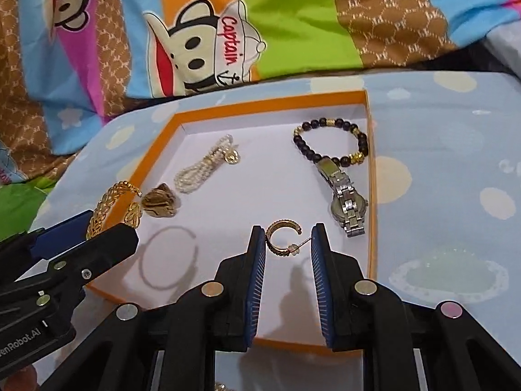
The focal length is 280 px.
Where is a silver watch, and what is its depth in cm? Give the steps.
Position in the image: (349, 205)
Endpoints: (330, 205), (354, 187)
Size in pixels = sqrt((354 - 330)^2 + (205 - 187)^2) = 30 px
Physical size: about 2.1 cm
Depth = focal length * physical size / size in pixels = 280 * 2.1 / 30 = 19.6 cm
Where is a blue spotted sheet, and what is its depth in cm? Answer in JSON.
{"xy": [493, 216], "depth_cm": 15.2}
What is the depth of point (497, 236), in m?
0.14
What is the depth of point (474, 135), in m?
0.21
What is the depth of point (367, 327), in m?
0.07
